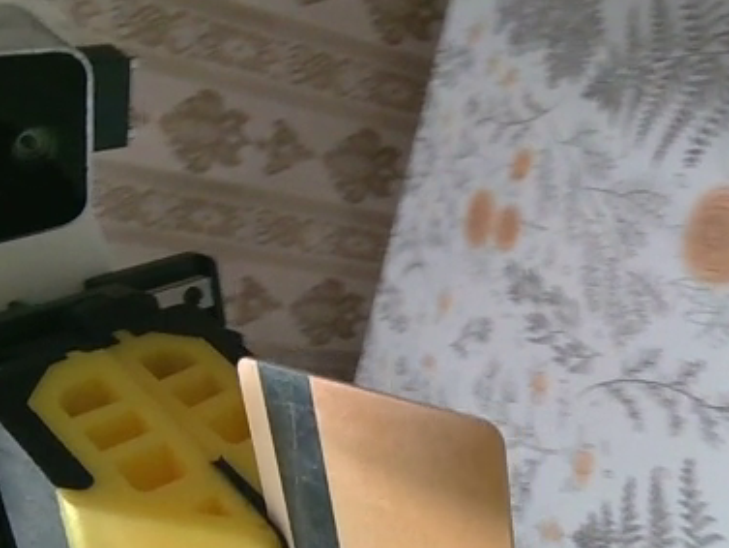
Estimate the distance between the camera and the surface at x=352, y=423. Use cm. No need to be exact.
Answer: Somewhere near 11 cm.
Relative to the camera, is the surface at x=190, y=384 nearer than the surface at x=631, y=304?
Answer: Yes.
Depth check: which is nearer the camera, the surface at x=246, y=328 or the surface at x=670, y=465?
Answer: The surface at x=670, y=465 is the nearer one.
the surface at x=358, y=337 vs the surface at x=660, y=390, which is further away
Answer: Farther: the surface at x=358, y=337
Tell me the distance between the surface at x=246, y=328 and the surface at x=631, y=304. Use cm. No need to be exact.
Answer: approx 43 cm
